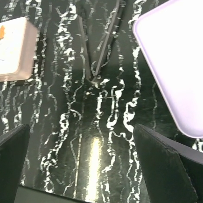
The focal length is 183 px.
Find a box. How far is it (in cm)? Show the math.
Pixel: (4, 49)
Opposite edges: (2, 81), (12, 19)
Size in pixels = √((12 − 2)² + (81 − 19)²) = 63 px
Actual size ≈ 19.5 cm
Distance from the camera = focal length × actual size / size in pixels = 183 × 19.5 / 63 = 56.6 cm
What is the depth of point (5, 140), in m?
0.109
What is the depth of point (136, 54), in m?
0.439
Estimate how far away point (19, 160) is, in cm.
12.8
